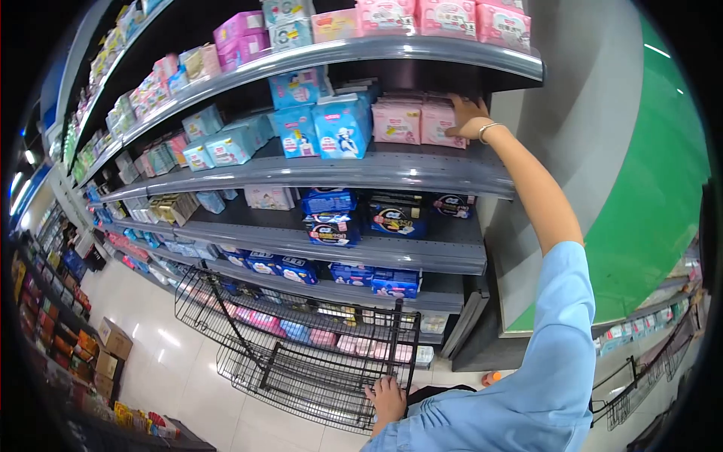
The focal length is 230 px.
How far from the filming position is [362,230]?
631 millimetres

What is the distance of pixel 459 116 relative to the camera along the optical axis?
382 mm

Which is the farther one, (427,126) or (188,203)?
(188,203)

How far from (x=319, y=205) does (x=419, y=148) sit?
269 millimetres

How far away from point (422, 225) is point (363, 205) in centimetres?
16.3

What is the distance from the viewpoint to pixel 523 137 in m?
0.566

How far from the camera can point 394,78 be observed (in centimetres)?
123.3

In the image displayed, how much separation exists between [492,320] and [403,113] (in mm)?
890

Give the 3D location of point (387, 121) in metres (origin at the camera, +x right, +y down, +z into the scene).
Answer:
(0.048, -0.236, 0.438)

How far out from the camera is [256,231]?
0.719 meters

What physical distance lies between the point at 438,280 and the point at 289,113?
0.687m

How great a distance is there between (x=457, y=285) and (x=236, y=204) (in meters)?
0.938

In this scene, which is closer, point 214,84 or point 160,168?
point 214,84

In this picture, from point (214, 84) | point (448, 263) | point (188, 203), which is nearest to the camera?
point (214, 84)

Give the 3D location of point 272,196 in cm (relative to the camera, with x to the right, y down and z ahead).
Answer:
(-30.5, -12.8, 71.9)

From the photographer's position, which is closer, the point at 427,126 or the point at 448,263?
the point at 427,126

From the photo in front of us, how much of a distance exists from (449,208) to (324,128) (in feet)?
1.378

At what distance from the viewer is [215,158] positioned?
0.499 m

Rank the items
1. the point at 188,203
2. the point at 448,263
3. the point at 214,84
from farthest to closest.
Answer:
the point at 188,203 → the point at 448,263 → the point at 214,84

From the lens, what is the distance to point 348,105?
0.365 metres

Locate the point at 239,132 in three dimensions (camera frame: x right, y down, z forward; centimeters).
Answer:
(-30.8, -25.4, 47.0)

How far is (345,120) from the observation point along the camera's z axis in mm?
378

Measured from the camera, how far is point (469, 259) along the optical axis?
54.9 cm
